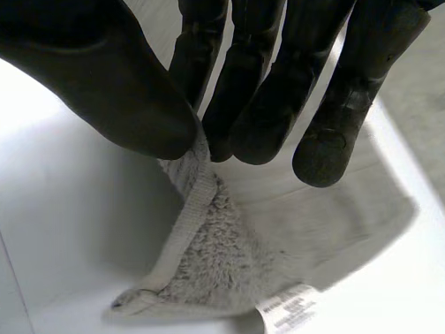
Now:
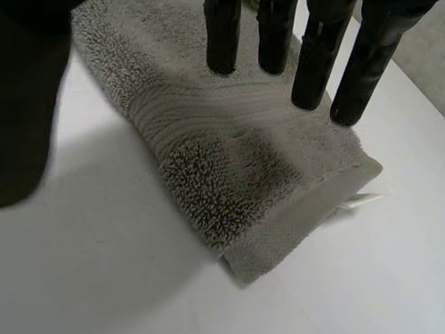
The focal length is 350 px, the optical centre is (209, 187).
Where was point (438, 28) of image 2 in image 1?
out of view
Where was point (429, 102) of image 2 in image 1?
out of view
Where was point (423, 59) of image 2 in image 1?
out of view
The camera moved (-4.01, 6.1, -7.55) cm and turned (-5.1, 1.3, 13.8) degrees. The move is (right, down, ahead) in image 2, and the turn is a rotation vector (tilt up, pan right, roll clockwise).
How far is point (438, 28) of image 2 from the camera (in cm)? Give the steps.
In image 1: out of view, so can't triangulate
Depth by eye: about 53.7 cm
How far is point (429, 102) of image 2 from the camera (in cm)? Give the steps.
In image 1: out of view, so can't triangulate
Depth by eye: about 57.1 cm
